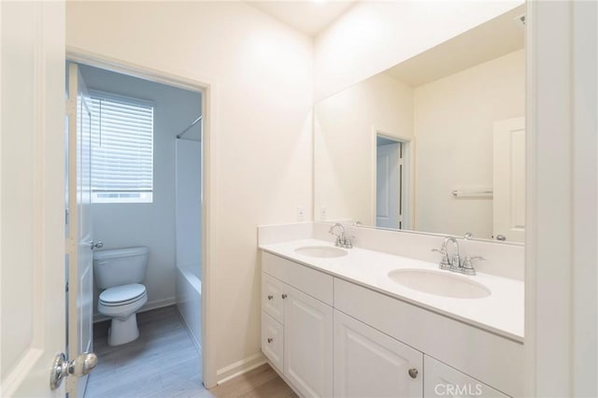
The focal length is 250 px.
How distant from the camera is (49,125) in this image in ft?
1.66

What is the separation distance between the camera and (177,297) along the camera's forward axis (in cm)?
276

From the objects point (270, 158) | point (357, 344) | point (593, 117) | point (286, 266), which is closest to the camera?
point (593, 117)

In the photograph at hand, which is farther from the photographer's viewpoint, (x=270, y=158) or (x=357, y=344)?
(x=270, y=158)

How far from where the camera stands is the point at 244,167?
1.82m

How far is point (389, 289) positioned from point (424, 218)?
68cm

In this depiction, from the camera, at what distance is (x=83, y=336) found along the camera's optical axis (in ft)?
5.01

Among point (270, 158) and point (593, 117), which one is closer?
point (593, 117)

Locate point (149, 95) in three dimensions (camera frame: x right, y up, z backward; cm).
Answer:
(-163, 113, -272)

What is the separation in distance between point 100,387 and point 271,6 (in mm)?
2885

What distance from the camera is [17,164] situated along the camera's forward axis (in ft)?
1.28

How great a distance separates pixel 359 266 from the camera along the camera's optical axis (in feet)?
4.39

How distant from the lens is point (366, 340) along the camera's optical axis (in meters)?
1.09

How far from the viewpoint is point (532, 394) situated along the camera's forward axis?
0.37m

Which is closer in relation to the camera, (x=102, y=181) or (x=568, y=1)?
(x=568, y=1)

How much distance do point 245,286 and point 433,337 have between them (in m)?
1.30

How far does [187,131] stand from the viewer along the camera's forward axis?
2.75m

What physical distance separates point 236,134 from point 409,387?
168 cm

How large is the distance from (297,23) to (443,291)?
86.6 inches

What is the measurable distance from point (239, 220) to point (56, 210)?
1268mm

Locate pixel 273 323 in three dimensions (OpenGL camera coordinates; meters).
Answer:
(-0.18, -0.86, -1.72)

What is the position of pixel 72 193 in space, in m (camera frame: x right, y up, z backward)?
(-1.21, 0.03, -1.33)

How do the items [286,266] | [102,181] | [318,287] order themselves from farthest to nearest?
[102,181] → [286,266] → [318,287]
